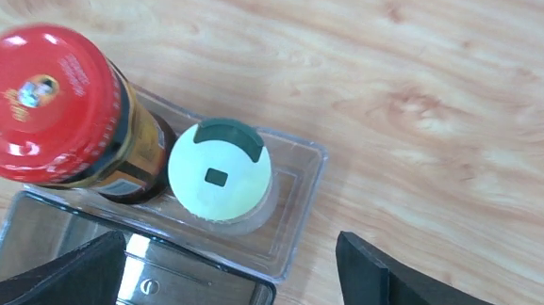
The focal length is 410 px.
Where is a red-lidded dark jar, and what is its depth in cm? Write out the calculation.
Position in the image: (61, 132)
Endpoints: (53, 187), (84, 38)
Span in the image = √((84 - 53)² + (187 - 38)²) = 152 px
Physical span ≈ 6.1 cm
Depth = focal length × physical span / span in the image = 410 × 6.1 / 152 = 16.5 cm
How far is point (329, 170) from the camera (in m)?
0.29
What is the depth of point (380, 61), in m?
0.30
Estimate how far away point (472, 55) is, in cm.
29.3
